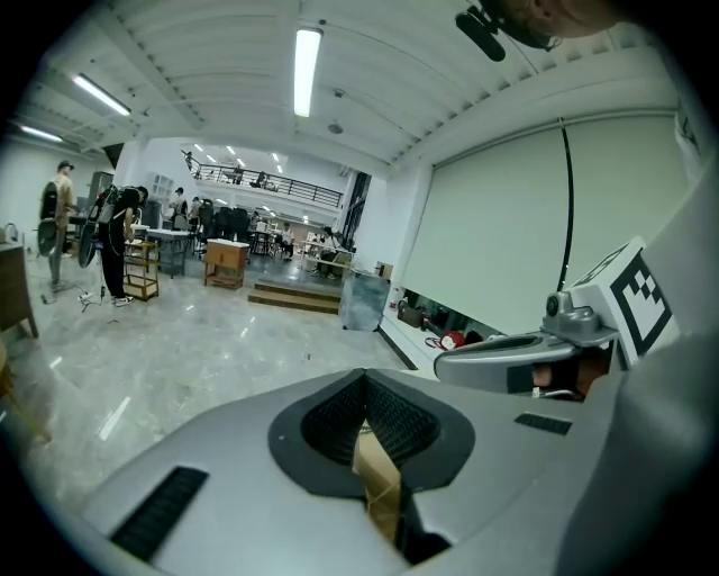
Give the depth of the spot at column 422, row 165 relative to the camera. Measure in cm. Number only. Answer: 196.5
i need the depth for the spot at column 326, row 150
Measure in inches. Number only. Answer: 96.2
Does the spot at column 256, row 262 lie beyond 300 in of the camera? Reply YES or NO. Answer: NO
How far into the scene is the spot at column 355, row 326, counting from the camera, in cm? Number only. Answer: 224.1
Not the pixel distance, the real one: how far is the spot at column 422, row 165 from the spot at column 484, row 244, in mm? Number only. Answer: 1464
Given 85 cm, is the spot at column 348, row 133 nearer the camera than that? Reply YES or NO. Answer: NO
